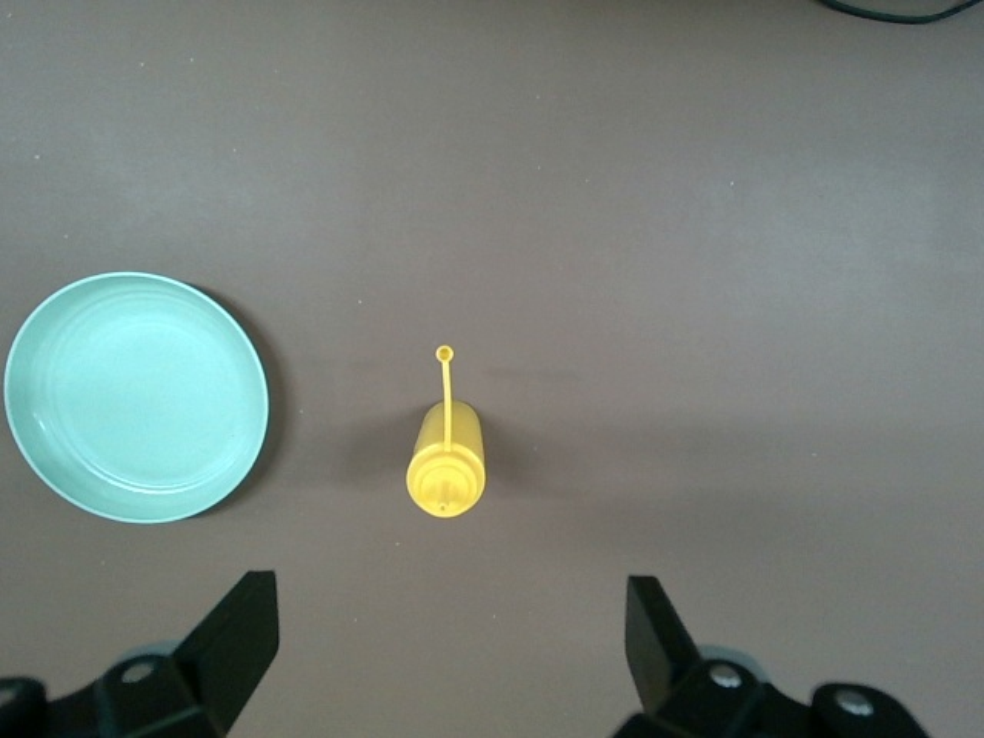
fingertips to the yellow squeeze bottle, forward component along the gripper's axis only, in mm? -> 185 mm
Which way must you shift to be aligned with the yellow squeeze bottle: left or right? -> Left
